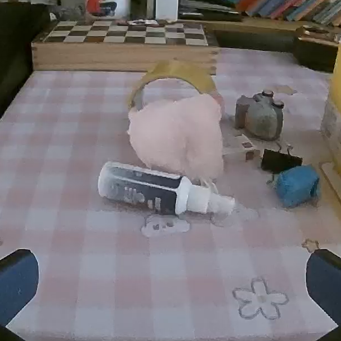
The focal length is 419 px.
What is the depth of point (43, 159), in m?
0.421
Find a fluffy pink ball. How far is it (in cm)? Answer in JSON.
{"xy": [178, 135], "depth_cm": 36.4}
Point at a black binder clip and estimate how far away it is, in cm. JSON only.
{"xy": [279, 160], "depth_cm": 41.6}
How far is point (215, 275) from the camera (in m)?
0.304
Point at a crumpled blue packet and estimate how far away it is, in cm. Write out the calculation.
Location: (295, 186)
Opposite edges: (292, 167), (303, 204)
Size in pixels = √((303 - 292)² + (204 - 167)²) = 39 px
Actual size ≈ 3.6 cm
Distance = focal length · actual size / size in pixels = 419 · 3.6 / 39 = 38.7 cm
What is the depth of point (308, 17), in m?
0.821
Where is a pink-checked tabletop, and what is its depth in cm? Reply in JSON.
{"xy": [97, 275], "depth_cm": 29.8}
